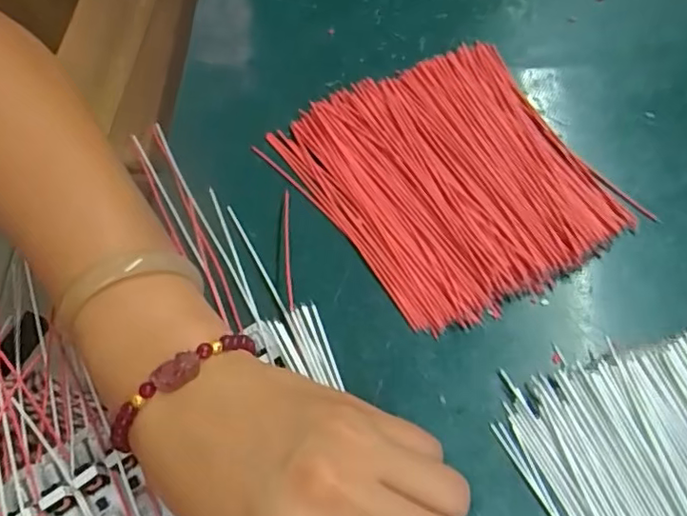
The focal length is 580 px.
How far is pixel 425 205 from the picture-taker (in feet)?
1.000

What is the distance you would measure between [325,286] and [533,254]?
104 mm

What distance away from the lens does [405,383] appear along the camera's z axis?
10.79 inches

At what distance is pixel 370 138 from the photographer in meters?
0.324

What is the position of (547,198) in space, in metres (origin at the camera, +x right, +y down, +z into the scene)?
(0.106, -0.031, 0.300)

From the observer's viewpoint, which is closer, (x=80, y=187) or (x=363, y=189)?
(x=80, y=187)

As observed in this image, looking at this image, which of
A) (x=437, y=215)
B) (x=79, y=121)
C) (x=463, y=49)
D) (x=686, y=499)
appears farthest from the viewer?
(x=463, y=49)

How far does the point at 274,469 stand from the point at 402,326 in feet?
0.382

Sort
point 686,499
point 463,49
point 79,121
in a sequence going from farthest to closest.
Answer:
point 463,49, point 79,121, point 686,499

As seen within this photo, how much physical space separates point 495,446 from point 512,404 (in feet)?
0.070

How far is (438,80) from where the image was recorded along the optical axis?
1.096 ft

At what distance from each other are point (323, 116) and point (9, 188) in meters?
0.164

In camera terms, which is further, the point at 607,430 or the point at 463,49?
the point at 463,49

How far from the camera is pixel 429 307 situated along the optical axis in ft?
0.935

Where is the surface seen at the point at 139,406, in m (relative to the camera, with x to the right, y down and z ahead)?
(-0.075, 0.054, 0.212)

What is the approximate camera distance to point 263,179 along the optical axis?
328 millimetres

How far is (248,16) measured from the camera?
0.382m

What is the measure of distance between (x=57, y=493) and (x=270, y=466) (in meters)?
0.118

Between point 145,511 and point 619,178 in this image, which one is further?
point 619,178

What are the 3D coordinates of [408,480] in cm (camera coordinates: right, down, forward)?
(2.2, 7.4, 19.4)

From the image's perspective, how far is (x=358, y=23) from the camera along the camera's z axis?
0.376 metres

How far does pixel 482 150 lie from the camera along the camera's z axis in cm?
31.3

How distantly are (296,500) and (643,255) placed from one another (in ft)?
0.711
